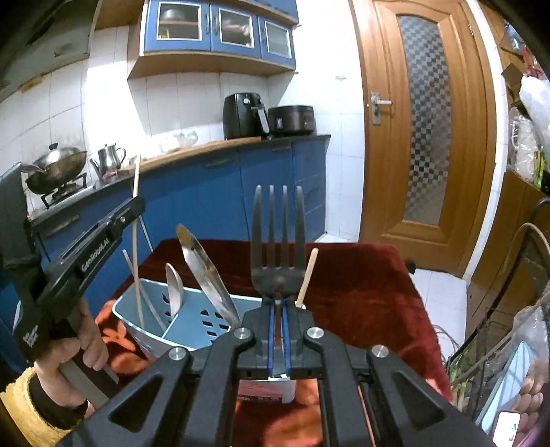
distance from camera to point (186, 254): 7 in
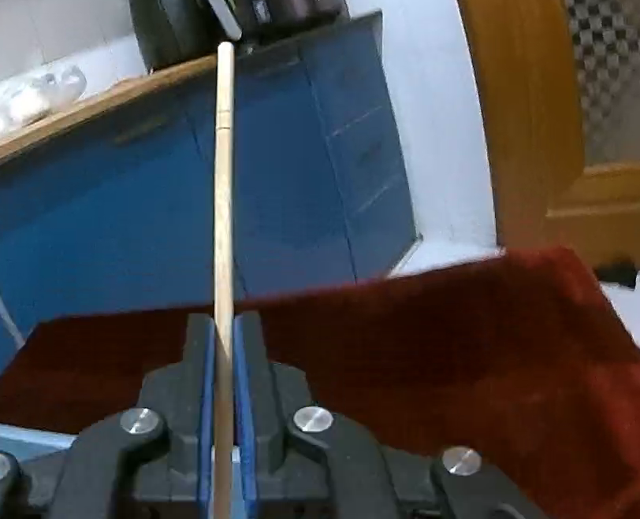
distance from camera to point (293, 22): 48 in
